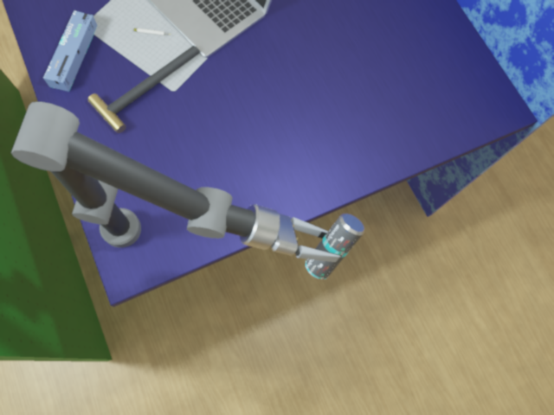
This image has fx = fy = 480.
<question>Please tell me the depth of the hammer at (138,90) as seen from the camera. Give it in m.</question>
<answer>1.159</answer>
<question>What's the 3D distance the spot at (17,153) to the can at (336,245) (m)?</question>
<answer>0.527</answer>
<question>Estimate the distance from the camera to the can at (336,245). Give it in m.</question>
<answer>0.875</answer>
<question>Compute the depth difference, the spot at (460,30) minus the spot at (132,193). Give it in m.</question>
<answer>0.590</answer>
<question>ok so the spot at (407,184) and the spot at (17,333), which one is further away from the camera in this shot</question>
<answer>spot at (407,184)</answer>
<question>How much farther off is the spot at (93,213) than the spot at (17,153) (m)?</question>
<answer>0.248</answer>
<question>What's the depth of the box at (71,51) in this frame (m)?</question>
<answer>1.164</answer>
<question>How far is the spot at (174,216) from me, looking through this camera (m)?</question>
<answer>1.093</answer>
